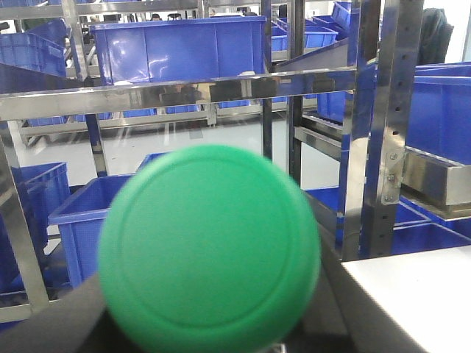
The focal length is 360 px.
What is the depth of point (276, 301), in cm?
6.7
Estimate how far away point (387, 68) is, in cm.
68.9
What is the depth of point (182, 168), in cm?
7.6
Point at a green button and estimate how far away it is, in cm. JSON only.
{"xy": [210, 250], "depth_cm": 7.0}
